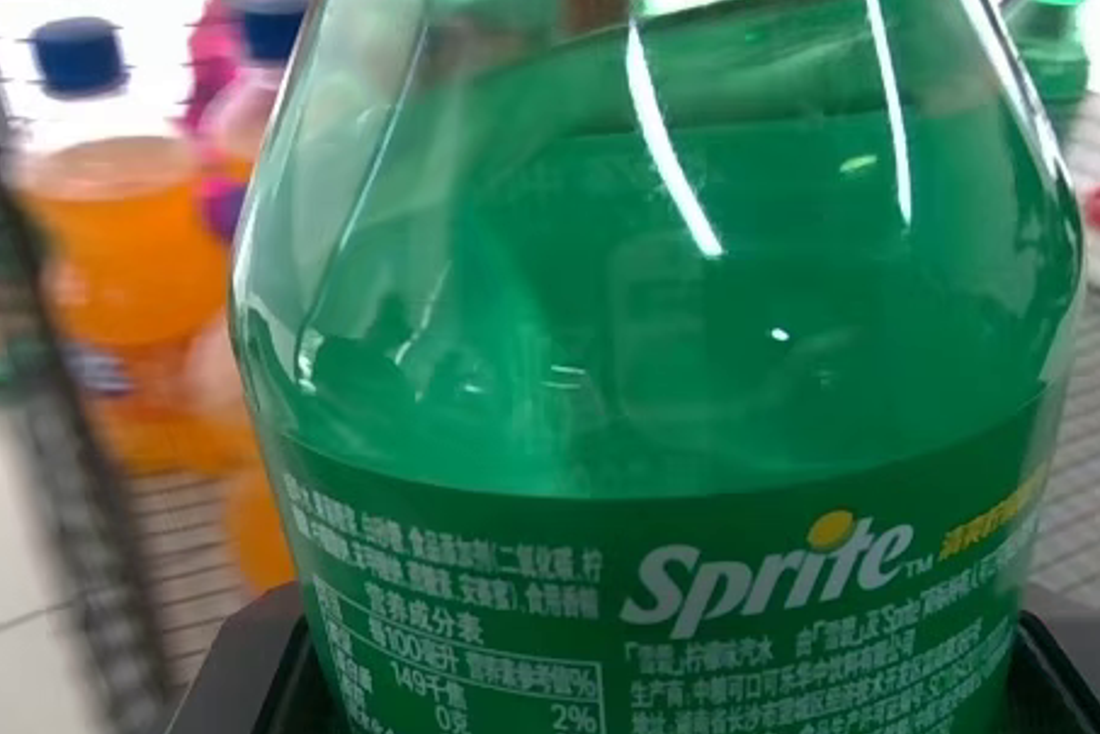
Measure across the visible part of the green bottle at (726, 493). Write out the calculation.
True size ≈ 4.9 cm
Edge pixels: (278, 493), (1040, 493)
Apparent size = 1040 − 278 = 762 px
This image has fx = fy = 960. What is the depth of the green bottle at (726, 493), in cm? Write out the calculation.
Distance = focal length × true size ÷ apparent size = 960 × 4.9 ÷ 762 = 6.2 cm
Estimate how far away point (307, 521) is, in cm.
6.1
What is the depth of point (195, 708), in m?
0.070
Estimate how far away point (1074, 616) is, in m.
0.076
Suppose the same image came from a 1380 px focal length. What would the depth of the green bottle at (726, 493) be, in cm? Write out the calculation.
Distance = focal length × true size ÷ apparent size = 1380 × 4.9 ÷ 762 = 8.9 cm
